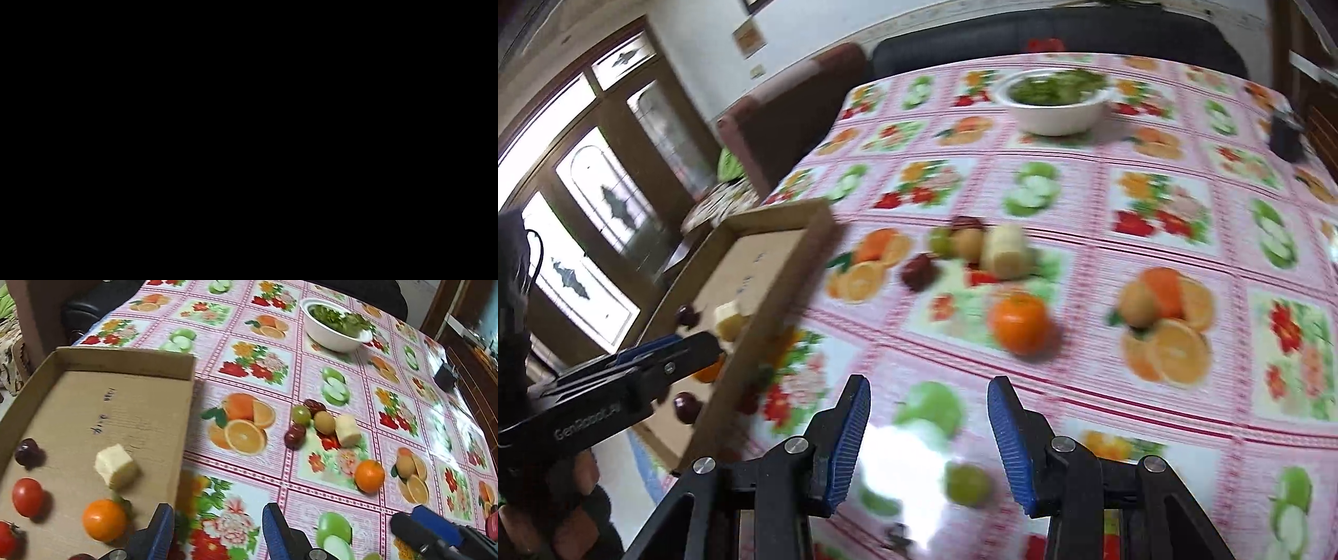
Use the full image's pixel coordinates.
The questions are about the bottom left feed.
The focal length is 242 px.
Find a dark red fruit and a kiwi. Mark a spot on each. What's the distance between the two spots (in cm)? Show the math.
Dark red fruit: pixel (295, 436), depth ~ 24.7 cm
Kiwi: pixel (324, 421), depth ~ 25.9 cm
Gap in the image plane ~ 4.5 cm
Depth gap = 25.9 - 24.7 = 1.2 cm
Distance = sqrt(gap in the image plane**2 + depth gap**2) = sqrt(4.5**2 + 1.2**2) = 4.7 cm
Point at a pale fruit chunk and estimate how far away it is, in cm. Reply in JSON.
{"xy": [117, 464], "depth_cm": 18.7}
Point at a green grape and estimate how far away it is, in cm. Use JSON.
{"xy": [301, 414], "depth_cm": 26.6}
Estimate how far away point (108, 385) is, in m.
0.28
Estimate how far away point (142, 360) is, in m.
0.28
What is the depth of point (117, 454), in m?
0.19
